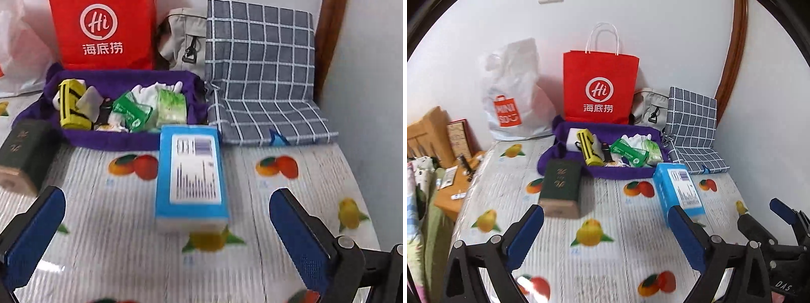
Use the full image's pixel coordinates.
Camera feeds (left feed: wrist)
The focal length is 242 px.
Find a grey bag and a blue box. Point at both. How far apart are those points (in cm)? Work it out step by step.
Grey bag: at (183, 41), depth ≈ 53.1 cm
Blue box: at (190, 178), depth ≈ 30.6 cm
Gap across the image ≈ 25.4 cm
Depth gap = 53.1 − 30.6 = 22.5 cm
Distance = √(gap across the image² + depth gap²) = √(25.4² + 22.5²) = 33.9 cm
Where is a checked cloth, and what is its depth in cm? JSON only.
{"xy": [261, 60], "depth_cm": 47.4}
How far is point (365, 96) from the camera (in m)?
0.45
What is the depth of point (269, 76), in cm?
49.2
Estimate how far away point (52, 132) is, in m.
0.39
